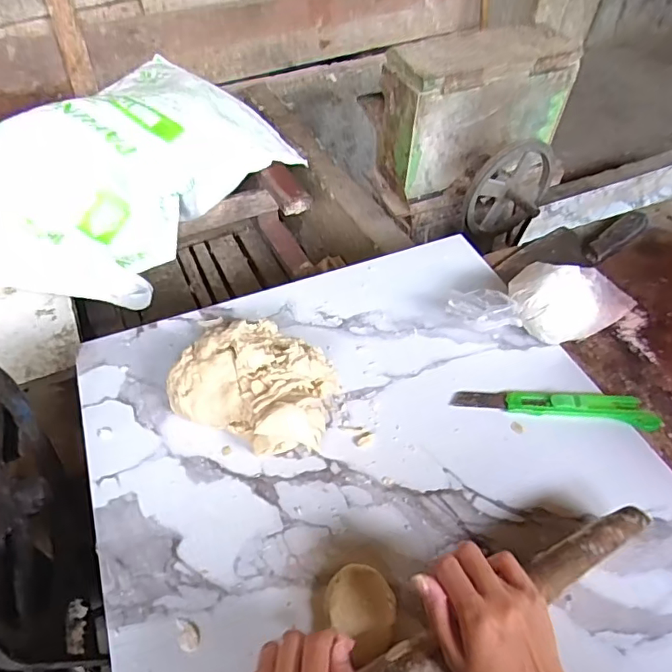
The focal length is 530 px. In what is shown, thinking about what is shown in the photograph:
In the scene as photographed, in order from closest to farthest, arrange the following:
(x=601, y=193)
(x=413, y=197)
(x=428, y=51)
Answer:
(x=428, y=51) < (x=413, y=197) < (x=601, y=193)

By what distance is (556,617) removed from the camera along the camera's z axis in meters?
0.410

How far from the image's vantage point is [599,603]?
1.347 feet

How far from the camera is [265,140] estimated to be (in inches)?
42.74

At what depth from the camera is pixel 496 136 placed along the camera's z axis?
101.7cm

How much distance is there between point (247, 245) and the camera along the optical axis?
126.7 cm

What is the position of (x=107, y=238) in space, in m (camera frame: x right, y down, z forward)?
(-0.408, -0.174, 0.936)

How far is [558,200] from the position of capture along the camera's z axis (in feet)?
6.167

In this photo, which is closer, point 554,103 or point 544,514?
point 544,514

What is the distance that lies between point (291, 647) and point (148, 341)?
0.361m

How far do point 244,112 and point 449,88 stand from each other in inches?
17.11

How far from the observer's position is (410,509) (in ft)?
1.513

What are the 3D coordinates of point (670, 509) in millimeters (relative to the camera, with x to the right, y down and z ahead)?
(294, 153, 461)

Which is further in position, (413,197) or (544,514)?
(413,197)

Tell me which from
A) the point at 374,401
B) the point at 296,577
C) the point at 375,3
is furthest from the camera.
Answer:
the point at 375,3

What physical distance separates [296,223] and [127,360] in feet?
2.702

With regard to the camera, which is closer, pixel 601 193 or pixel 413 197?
pixel 413 197

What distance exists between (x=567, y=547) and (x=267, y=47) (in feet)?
4.977

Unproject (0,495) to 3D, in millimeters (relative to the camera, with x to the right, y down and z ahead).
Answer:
(-284, 135, 445)

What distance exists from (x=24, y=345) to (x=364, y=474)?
0.650 m

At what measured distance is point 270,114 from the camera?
137.4cm

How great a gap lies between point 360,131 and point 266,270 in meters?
0.758

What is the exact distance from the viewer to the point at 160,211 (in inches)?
37.19
